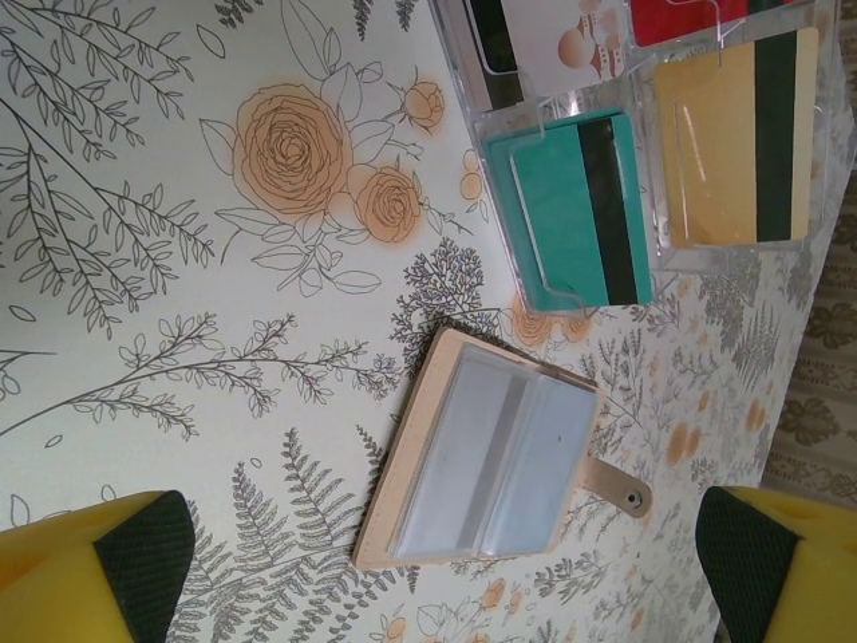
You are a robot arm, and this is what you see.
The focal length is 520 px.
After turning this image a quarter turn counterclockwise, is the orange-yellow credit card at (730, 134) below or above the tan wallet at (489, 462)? above
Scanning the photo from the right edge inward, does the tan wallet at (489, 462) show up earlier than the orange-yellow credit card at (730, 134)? no
